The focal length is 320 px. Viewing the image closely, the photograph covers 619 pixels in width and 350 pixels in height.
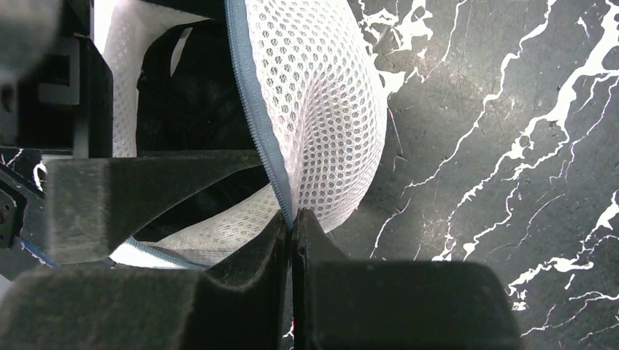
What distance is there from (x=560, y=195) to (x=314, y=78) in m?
0.171

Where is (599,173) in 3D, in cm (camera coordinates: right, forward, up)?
(16.9, 18.2, 0.3)

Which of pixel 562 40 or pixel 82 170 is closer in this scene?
pixel 82 170

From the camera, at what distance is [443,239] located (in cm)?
21.5

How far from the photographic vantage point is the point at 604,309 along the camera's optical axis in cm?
19.9

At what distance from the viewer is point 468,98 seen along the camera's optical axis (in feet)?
0.625

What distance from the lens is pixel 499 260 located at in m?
0.208

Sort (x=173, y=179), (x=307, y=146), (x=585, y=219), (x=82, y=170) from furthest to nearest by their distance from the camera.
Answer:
1. (x=585, y=219)
2. (x=307, y=146)
3. (x=173, y=179)
4. (x=82, y=170)

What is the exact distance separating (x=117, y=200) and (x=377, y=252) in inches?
7.42

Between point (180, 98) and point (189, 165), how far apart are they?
12.2 cm

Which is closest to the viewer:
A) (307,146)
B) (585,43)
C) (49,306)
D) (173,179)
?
(49,306)

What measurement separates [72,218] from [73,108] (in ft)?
0.185

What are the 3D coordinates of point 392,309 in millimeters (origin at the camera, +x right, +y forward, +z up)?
(8, 32, -13)

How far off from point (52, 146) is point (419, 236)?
0.670ft

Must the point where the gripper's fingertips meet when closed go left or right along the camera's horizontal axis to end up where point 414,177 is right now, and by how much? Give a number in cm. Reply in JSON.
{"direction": "right", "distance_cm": 7.8}

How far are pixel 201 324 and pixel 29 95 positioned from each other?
0.099 meters

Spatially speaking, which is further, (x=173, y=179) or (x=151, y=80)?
(x=151, y=80)

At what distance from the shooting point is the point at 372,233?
0.227m

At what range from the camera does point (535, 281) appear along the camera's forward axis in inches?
8.10

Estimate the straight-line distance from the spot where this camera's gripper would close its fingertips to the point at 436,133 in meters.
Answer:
0.111

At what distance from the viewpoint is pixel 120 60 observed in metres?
0.165

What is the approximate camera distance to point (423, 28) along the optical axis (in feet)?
0.616

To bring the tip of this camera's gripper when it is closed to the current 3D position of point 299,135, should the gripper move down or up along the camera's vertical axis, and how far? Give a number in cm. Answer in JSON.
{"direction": "up", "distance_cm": 3.4}

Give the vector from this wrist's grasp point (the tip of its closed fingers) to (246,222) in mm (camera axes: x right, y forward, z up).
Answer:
(-23, 8, -5)

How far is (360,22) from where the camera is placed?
0.643 ft

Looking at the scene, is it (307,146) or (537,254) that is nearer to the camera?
(307,146)

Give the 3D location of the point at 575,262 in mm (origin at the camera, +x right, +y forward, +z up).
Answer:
(167, 197, -53)
